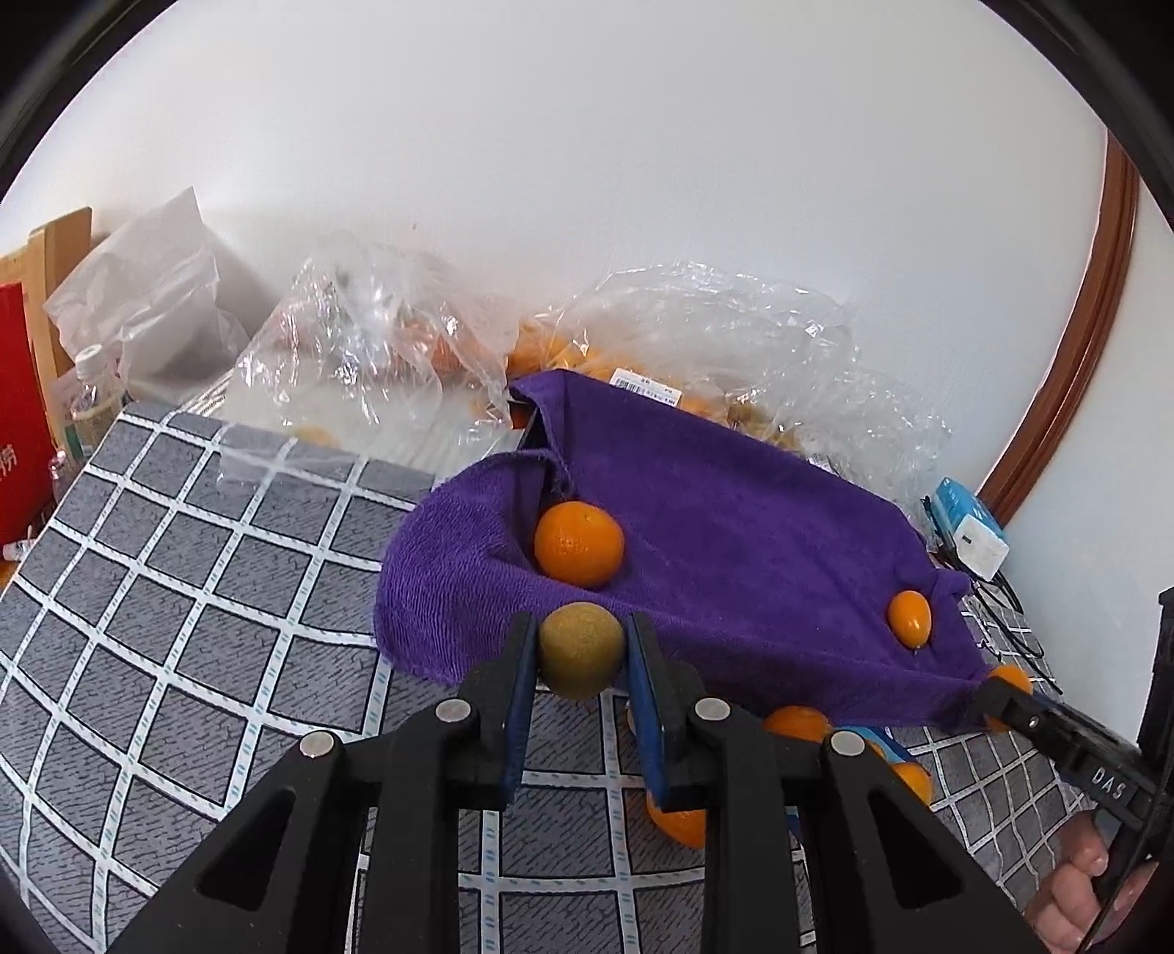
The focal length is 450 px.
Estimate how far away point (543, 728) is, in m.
0.150
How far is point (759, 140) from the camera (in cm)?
30.0
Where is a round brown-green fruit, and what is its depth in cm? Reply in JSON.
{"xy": [580, 646], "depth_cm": 10.6}
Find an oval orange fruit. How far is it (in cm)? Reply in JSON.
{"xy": [910, 618], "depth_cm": 23.7}
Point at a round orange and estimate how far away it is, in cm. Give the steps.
Location: (578, 544)
Edges: (536, 532), (624, 557)
Apparent span = √((624 - 536)² + (557 - 532)²) = 91 px
Physical span ≈ 4.0 cm
Depth = focal length × physical span / apparent span = 450 × 4.0 / 91 = 19.8 cm
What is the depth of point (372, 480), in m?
0.208
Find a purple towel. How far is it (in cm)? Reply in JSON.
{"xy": [734, 529], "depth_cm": 28.3}
